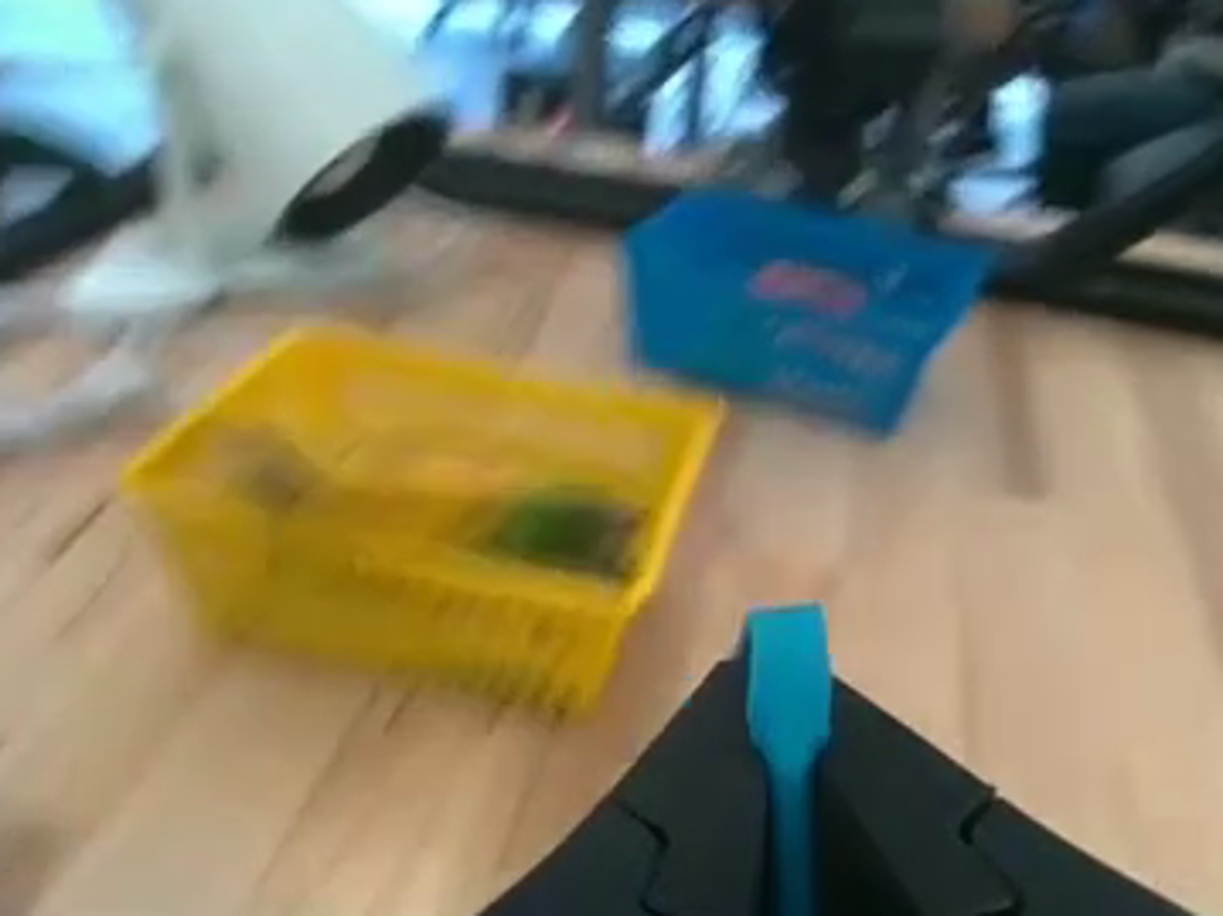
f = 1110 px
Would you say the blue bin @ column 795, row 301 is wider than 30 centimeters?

Nope

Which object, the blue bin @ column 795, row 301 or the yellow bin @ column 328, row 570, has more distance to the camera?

the blue bin

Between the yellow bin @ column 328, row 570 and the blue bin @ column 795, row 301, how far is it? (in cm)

About 24.4 centimeters.

